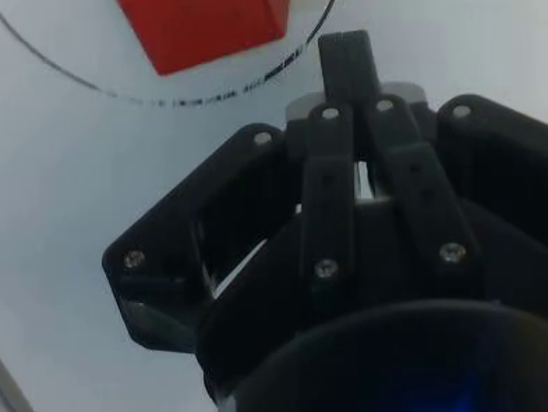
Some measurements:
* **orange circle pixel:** Orange circle not found.
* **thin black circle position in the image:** [20, 37]
